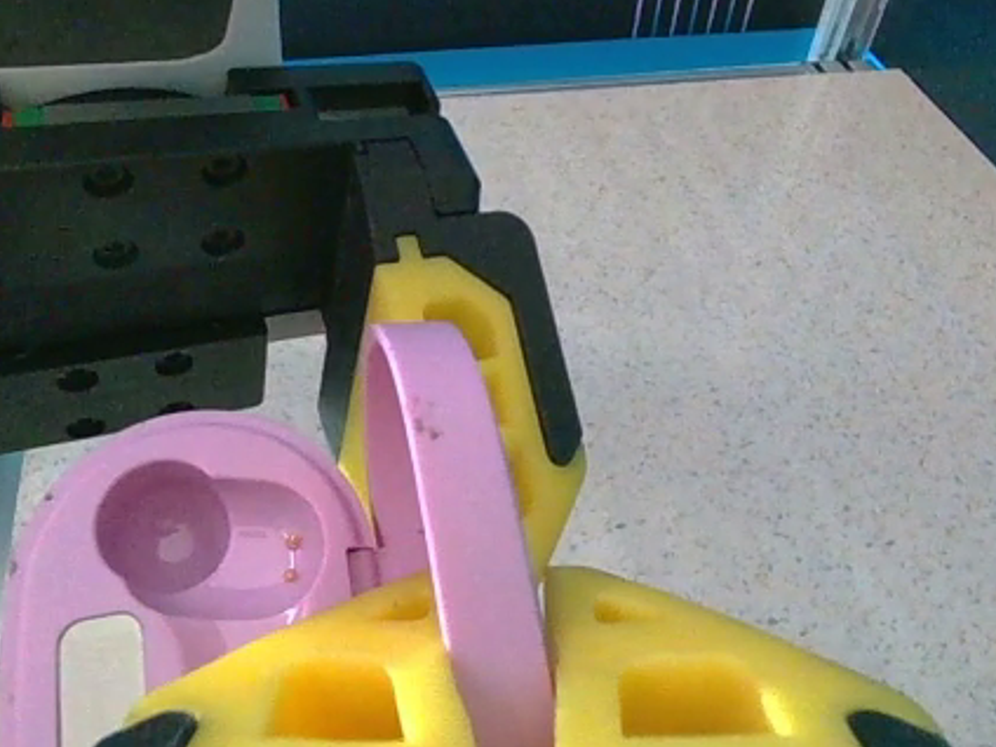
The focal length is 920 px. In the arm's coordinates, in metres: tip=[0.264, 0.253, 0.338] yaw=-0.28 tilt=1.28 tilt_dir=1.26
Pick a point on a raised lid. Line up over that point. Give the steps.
Raised lid: pixel (456, 478)
Spot straight below the gripper: (517, 614)
Gap right in the image ≈ -0.008 m
Gap up in the image ≈ 0.001 m
Image right, in the arm's axes = (cos(yaw), sin(yaw)) = (cos(-0.28), sin(-0.28)) = (0.961, -0.276)
Image up, in the arm's axes = (-sin(yaw), cos(yaw)) = (0.276, 0.961)
Move = gap right × image right + gap up × image up = -0.008 × (0.961, -0.276) + 0.001 × (0.276, 0.961) = (-0.007, 0.003) m
Goal = tip + move = (0.264, 0.253) + (-0.007, 0.003) = (0.257, 0.256) m
Length of the move = √((-0.007)² + 0.003²) = 0.008 m
Already lined up (within 0.02 m)? 0.008 < 0.02, so yes
